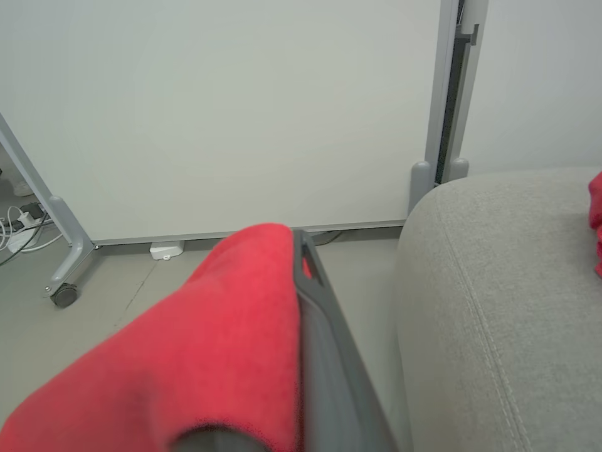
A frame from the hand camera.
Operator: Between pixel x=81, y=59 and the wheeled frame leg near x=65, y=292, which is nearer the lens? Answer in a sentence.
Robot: Of the wheeled frame leg near x=65, y=292 and pixel x=81, y=59, the one in front from the camera's view is pixel x=81, y=59.
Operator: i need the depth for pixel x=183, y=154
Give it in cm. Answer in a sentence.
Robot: The distance between the lens and pixel x=183, y=154 is 69.6 cm.
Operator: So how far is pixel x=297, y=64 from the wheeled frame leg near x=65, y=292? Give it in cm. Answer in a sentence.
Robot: Pixel x=297, y=64 and the wheeled frame leg near x=65, y=292 are 80.9 cm apart.
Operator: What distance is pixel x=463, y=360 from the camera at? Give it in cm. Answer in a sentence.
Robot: The camera sees pixel x=463, y=360 at a depth of 25.7 cm.
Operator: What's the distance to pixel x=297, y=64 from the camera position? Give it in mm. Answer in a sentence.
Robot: Seen from the camera, pixel x=297, y=64 lies at a depth of 568 mm.
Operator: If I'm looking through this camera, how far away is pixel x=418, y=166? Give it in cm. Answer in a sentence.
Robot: Pixel x=418, y=166 has a depth from the camera of 68.2 cm.
